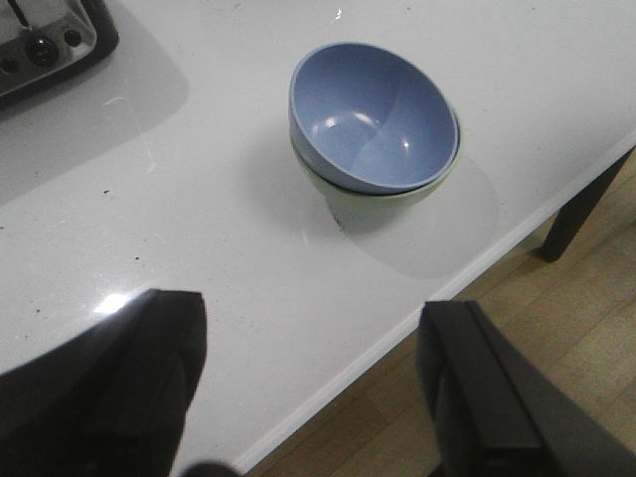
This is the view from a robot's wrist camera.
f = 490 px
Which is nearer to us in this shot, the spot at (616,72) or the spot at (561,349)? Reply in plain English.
Of the spot at (616,72) and the spot at (561,349), nearest the camera position is the spot at (616,72).
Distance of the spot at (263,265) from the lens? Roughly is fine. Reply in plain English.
The spot at (263,265) appears at a camera distance of 38 centimetres.
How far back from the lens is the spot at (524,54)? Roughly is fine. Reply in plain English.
The picture puts the spot at (524,54) at a depth of 50 centimetres.
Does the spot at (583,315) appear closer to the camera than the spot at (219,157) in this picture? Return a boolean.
False
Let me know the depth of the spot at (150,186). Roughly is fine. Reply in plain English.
The spot at (150,186) appears at a camera distance of 43 centimetres.
